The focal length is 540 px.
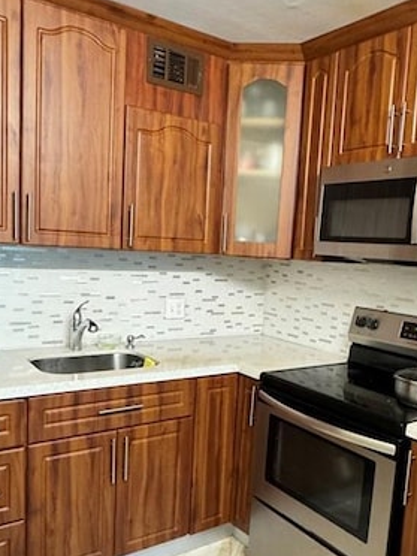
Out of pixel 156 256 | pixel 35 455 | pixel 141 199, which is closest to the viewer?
pixel 35 455

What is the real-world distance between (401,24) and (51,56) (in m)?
1.36

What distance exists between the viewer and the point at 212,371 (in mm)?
2430

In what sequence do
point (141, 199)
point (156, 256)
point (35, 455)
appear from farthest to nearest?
point (156, 256), point (141, 199), point (35, 455)

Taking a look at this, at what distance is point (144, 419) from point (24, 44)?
1.55 meters

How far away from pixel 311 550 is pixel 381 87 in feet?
6.08

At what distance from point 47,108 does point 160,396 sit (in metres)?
1.26

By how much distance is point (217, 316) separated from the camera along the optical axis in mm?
3134

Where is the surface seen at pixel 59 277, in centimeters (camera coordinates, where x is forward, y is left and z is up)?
(263, 71, -1)

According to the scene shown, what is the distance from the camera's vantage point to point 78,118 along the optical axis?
7.45 feet

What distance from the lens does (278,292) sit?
3.17 meters

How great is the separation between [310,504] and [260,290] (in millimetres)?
1474

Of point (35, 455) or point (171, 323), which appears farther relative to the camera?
point (171, 323)

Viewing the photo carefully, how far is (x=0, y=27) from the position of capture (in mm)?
2108

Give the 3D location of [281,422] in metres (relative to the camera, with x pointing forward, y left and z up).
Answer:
(2.19, -0.31, -0.61)

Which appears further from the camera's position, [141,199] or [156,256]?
[156,256]

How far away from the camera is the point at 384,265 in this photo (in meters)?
2.51

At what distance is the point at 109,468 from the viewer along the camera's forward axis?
2.20 metres

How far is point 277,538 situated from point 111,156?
5.81 feet

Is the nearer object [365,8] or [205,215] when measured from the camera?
[365,8]

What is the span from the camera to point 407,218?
6.43ft

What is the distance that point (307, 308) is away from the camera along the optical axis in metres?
2.94

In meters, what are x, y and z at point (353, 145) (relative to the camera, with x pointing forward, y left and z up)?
(2.27, -0.62, 0.55)
